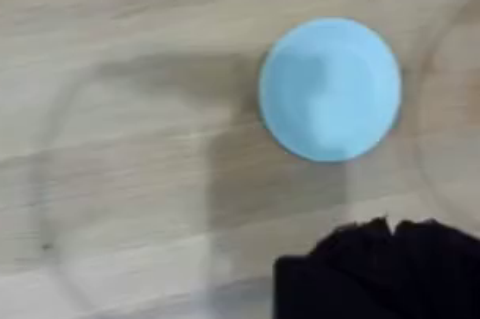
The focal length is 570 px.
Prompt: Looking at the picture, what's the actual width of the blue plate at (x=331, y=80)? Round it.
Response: Roughly 5 inches.

